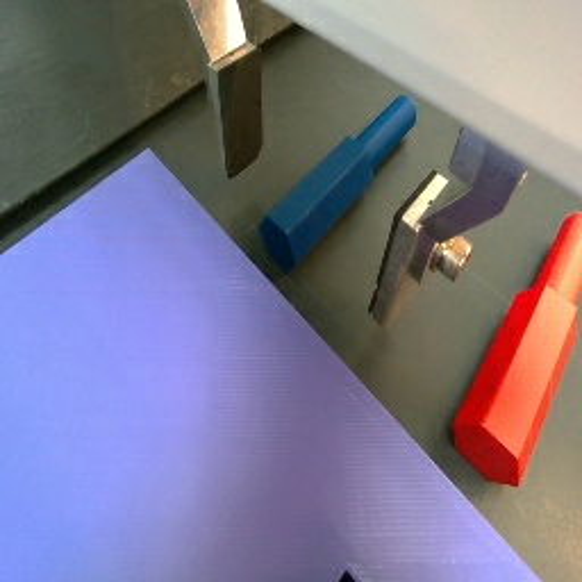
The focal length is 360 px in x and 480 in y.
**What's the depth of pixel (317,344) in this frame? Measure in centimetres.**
8.1

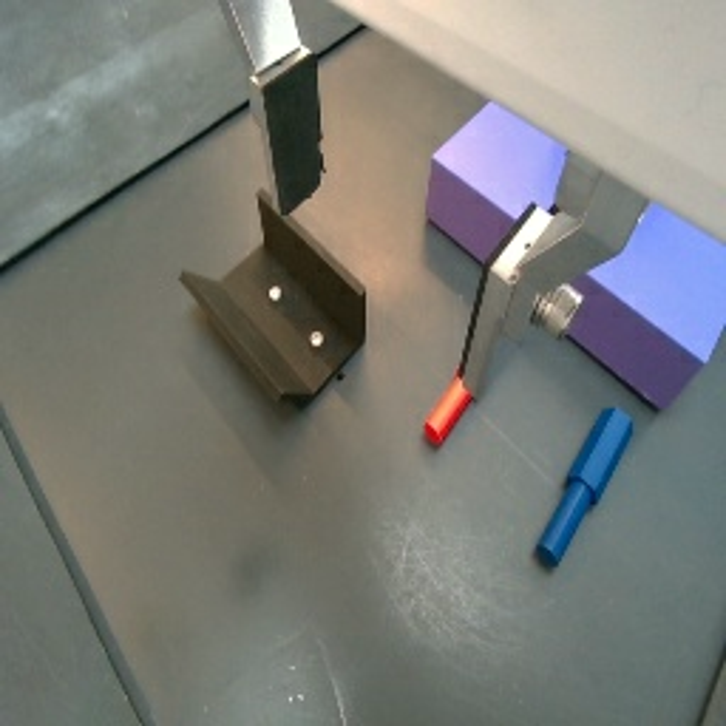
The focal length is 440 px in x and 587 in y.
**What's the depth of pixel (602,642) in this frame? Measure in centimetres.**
26.4

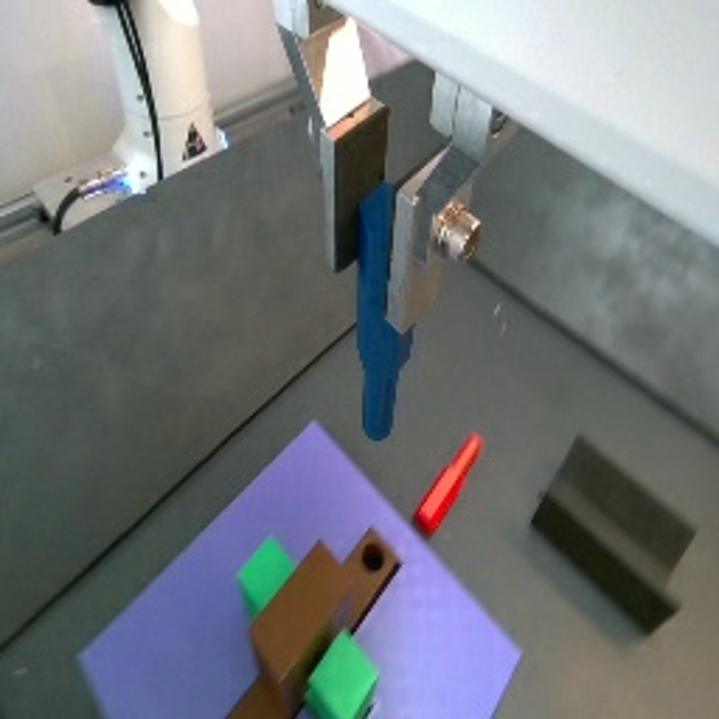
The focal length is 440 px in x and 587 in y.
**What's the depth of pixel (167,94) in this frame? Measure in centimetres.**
53.5

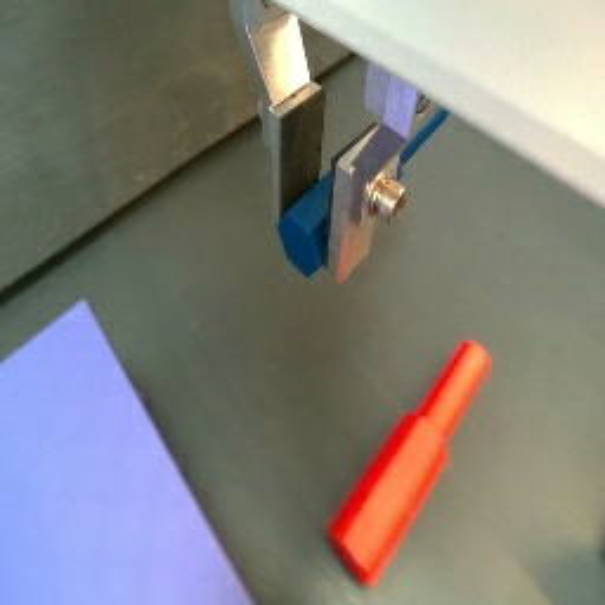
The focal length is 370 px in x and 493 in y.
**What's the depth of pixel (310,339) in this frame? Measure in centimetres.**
20.2

